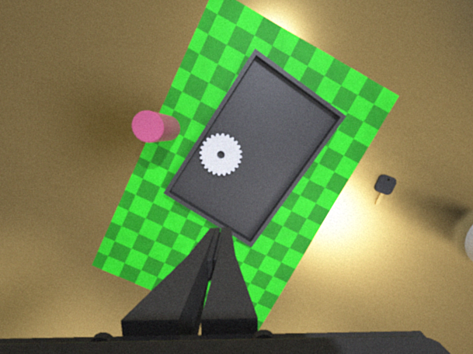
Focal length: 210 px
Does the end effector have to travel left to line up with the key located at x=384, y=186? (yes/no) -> No
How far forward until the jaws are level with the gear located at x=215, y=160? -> ~17.1 cm
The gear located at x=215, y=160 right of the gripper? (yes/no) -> No
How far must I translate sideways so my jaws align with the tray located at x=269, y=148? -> Right 4.8 cm
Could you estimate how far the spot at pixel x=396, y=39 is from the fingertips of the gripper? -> ~33.3 cm
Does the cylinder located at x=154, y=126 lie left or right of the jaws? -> Left
